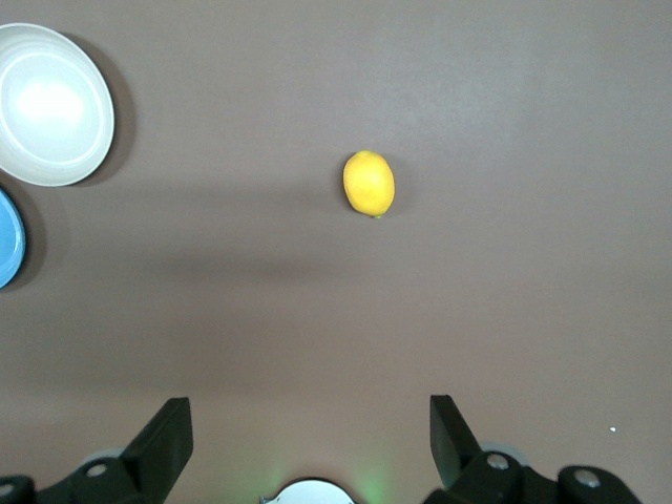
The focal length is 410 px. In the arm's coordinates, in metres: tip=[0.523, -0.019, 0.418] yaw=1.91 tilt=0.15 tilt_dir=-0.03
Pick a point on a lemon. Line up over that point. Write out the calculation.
Lemon: pixel (368, 173)
Going straight down, the gripper lands at: (343, 221)
Error right in the picture ≈ 0.031 m
Error up in the picture ≈ 0.067 m
Picture right, in the arm's axes = (cos(yaw), sin(yaw)) = (cos(1.91), sin(1.91)) = (-0.333, 0.943)
Picture up, in the arm's axes = (-sin(yaw), cos(yaw)) = (-0.943, -0.333)
Move = error right × picture right + error up × picture up = 0.031 × (-0.333, 0.943) + 0.067 × (-0.943, -0.333) = (-0.074, 0.007) m
New position = tip + move = (0.523, -0.019) + (-0.074, 0.007) = (0.449, -0.012) m
Distance to move = √((-0.074)² + 0.007²) = 0.074 m
Lined up to begin with (within 0.02 m)? 0.074 ≥ 0.02, so no
